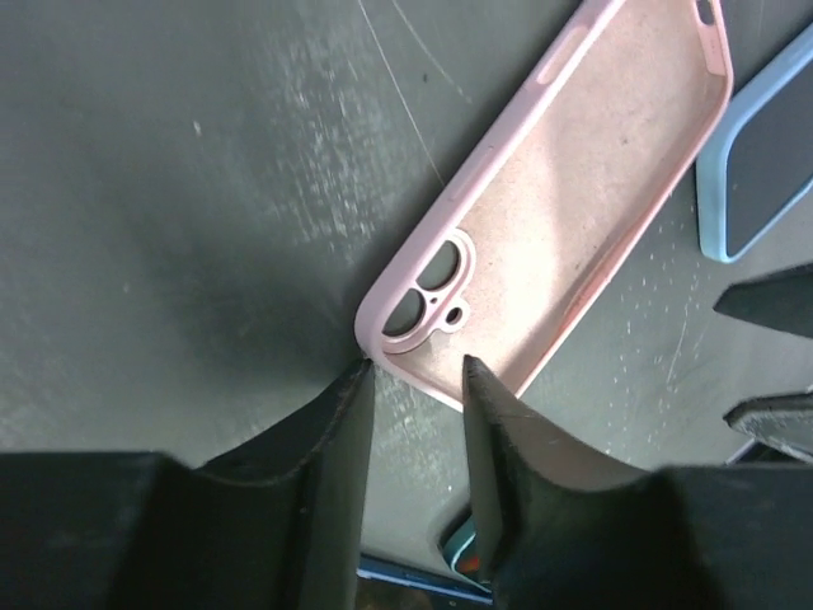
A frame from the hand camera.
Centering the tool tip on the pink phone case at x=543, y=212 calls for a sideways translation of 4.0 cm right.
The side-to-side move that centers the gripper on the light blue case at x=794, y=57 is 14.6 cm right.
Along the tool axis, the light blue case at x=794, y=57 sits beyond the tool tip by 11.7 cm.
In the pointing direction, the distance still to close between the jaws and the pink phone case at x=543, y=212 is 4.4 cm.
